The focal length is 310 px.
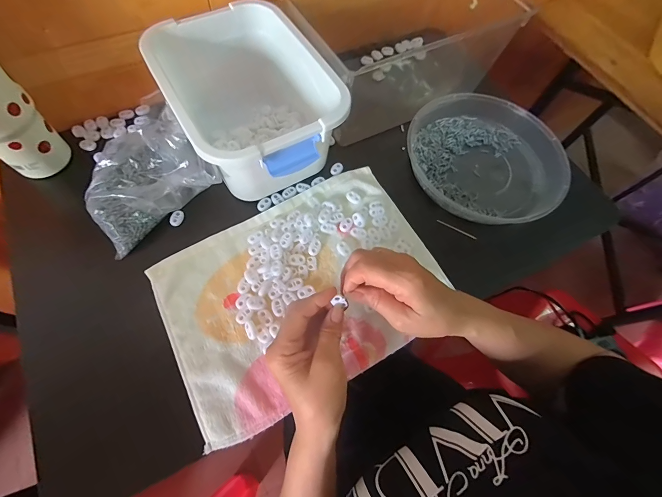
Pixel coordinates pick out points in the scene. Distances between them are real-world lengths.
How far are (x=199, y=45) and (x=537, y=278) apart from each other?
157.5 centimetres

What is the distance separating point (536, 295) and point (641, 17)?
2.407 ft

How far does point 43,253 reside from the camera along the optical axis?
1.376 feet

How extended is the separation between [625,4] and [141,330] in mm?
1313

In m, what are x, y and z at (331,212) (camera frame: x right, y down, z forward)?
(0.000, -0.049, 0.427)

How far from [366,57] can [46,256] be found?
1.983 feet

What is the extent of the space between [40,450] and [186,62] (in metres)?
0.488

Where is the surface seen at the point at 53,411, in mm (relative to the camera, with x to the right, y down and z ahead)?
(-314, 184, 349)

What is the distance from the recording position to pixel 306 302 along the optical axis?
0.943ft

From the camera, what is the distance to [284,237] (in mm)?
404

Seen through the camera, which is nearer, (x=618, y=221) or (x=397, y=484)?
(x=397, y=484)

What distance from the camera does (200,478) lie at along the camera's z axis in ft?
3.681

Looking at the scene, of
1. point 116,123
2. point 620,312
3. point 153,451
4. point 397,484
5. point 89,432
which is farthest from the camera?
point 620,312

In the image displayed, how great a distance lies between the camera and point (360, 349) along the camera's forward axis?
0.368m

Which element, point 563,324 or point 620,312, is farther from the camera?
point 620,312

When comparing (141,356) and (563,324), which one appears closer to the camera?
(141,356)

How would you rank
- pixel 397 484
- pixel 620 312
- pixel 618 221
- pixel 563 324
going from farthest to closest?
1. pixel 618 221
2. pixel 620 312
3. pixel 563 324
4. pixel 397 484

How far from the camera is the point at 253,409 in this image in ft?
1.093

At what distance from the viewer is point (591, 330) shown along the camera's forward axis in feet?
2.279

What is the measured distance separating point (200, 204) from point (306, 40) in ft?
0.900

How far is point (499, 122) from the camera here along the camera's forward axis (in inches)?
20.93

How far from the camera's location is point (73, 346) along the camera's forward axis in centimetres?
40.6

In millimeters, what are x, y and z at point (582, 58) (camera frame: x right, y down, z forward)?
(545, -414, 687)
